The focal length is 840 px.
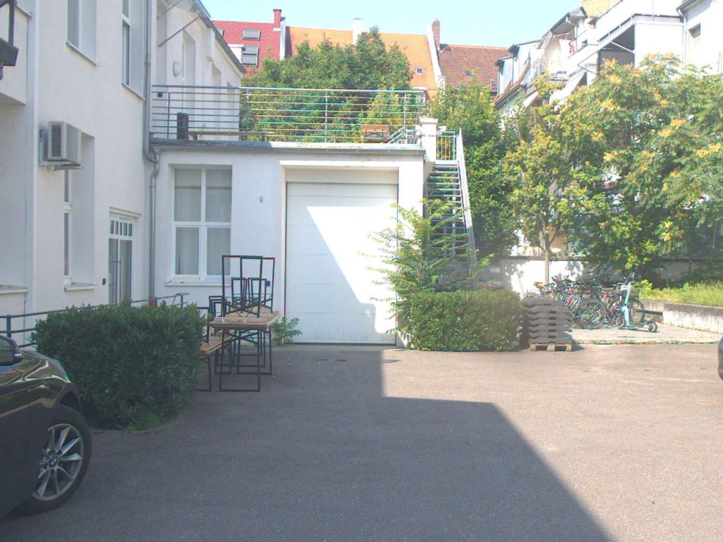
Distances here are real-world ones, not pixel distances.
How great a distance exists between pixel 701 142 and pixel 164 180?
47.9ft

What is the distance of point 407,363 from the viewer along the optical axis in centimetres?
1341

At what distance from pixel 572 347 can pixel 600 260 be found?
1067 cm

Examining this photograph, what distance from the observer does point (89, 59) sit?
14.0 m

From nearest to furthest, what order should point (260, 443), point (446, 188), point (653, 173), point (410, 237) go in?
point (260, 443) → point (410, 237) → point (653, 173) → point (446, 188)

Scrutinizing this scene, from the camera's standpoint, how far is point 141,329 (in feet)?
25.3

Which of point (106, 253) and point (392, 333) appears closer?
point (106, 253)

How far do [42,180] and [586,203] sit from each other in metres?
15.7

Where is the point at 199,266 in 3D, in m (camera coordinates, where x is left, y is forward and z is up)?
(3.45, 18.15, 0.09)

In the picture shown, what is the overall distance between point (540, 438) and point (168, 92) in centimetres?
1481

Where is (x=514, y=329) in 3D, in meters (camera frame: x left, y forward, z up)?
(-2.90, 15.80, -1.06)

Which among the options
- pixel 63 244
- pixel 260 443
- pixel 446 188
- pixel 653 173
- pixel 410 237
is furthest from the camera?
pixel 446 188

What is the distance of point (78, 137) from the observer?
494 inches

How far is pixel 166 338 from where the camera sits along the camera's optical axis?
778cm

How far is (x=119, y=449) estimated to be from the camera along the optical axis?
22.4 ft

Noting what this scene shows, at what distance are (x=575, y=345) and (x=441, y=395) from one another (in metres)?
7.78

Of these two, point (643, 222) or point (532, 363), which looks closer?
point (532, 363)

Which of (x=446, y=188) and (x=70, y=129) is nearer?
(x=70, y=129)

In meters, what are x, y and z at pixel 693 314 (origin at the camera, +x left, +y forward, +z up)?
(-8.23, 20.36, -1.03)

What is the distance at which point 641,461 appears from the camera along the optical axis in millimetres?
6429

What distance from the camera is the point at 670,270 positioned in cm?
2877

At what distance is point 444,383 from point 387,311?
24.3ft

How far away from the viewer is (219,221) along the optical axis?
18.5m
